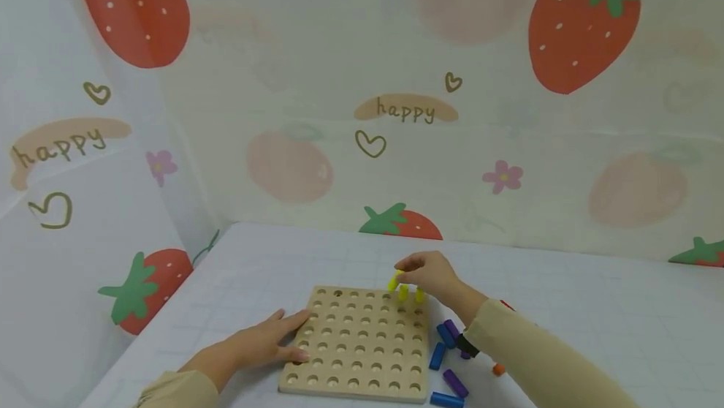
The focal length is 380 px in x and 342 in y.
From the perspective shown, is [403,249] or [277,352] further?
[403,249]

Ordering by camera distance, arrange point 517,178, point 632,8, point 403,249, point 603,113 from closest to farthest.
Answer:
point 632,8 < point 603,113 < point 517,178 < point 403,249

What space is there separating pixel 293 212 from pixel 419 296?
1.086ft

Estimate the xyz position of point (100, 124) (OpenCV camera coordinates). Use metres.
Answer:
(-0.334, -0.113, 0.535)

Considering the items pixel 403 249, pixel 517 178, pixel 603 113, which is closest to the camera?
pixel 603 113

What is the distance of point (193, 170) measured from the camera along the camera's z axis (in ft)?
2.424

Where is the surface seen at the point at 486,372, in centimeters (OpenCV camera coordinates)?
(17.0, 25.6, 48.4)

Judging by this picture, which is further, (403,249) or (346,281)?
(403,249)

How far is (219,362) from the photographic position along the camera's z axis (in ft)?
1.423

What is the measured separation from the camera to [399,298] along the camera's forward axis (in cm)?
58.2

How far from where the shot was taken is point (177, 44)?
1.988ft

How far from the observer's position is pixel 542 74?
53.0cm

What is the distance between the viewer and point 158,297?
664mm

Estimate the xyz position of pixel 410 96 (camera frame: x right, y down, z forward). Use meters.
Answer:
(0.077, -0.182, 0.584)

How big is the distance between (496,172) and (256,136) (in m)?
0.419

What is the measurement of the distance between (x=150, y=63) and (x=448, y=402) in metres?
0.686

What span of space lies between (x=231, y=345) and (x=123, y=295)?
260mm

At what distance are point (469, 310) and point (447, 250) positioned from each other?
0.964ft

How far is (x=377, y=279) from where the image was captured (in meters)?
0.652

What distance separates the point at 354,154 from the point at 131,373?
0.476 m

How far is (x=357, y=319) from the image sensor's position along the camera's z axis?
0.564 meters

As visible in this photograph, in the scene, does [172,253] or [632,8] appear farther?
[172,253]

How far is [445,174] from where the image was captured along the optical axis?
0.656m
